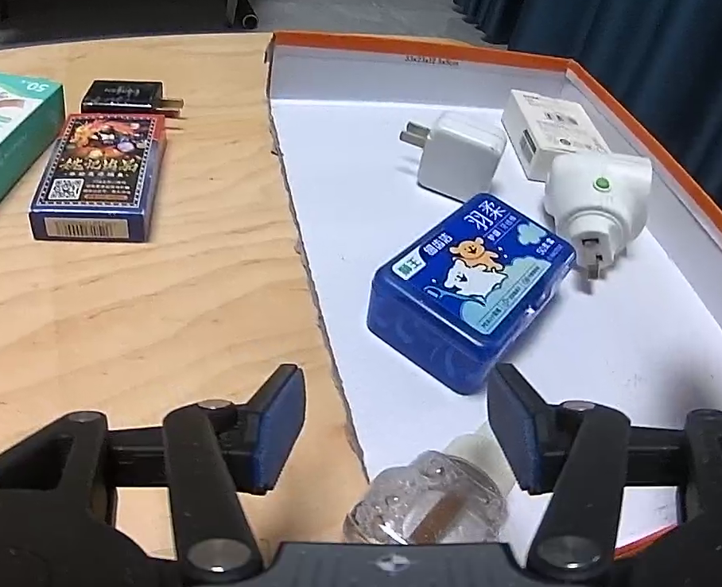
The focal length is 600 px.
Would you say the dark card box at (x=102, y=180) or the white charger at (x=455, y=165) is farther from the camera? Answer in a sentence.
The white charger lies farther out.
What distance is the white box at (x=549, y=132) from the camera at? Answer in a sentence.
The depth is 14 in.
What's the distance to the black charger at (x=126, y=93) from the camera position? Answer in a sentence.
The depth is 13 in.
